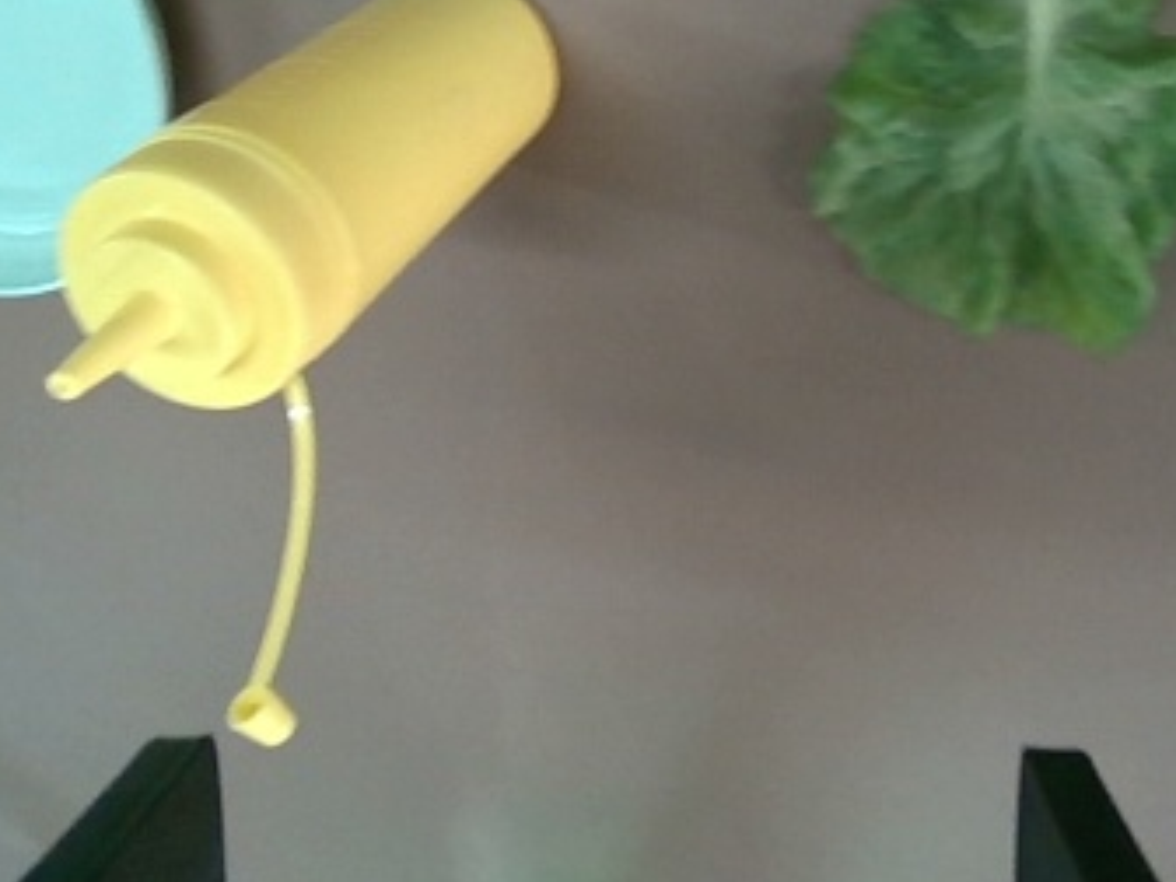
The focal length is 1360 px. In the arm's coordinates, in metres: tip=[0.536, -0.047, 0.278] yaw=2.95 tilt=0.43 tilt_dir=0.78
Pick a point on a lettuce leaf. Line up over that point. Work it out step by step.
Lettuce leaf: pixel (1034, 113)
Going straight down, the gripper lands at: (908, 74)
Gap right in the picture ≈ 0.037 m
Gap up in the picture ≈ -0.006 m
Picture right, in the arm's axes = (cos(yaw), sin(yaw)) = (cos(2.95), sin(2.95)) = (-0.982, 0.190)
Picture up, in the arm's axes = (-sin(yaw), cos(yaw)) = (-0.190, -0.982)
Move = gap right × picture right + gap up × picture up = 0.037 × (-0.982, 0.190) + (-0.006) × (-0.190, -0.982) = (-0.035, 0.013) m
Target = tip + move = (0.536, -0.047) + (-0.035, 0.013) = (0.501, -0.034) m
Distance to move = √((-0.035)² + 0.013²) = 0.037 m
Already lined up (within 0.02 m)? 0.037 ≥ 0.02, so no
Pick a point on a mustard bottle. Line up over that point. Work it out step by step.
Mustard bottle: pixel (316, 187)
Going straight down, the gripper lands at: (908, 74)
Gap right in the picture ≈ -0.120 m
Gap up in the picture ≈ 0.007 m, ignoring height (the point only appears below the landing spot because of the viewpoint)
Picture right, in the arm's axes = (cos(yaw), sin(yaw)) = (cos(2.95), sin(2.95)) = (-0.982, 0.190)
Picture up, in the arm's axes = (-sin(yaw), cos(yaw)) = (-0.190, -0.982)
Move = gap right × picture right + gap up × picture up = -0.120 × (-0.982, 0.190) + 0.007 × (-0.190, -0.982) = (0.117, -0.030) m
Target = tip + move = (0.536, -0.047) + (0.117, -0.030) = (0.653, -0.077) m
Distance to move = √(0.117² + (-0.030)²) = 0.121 m
Already lined up (within 0.02 m)? 0.121 ≥ 0.02, so no
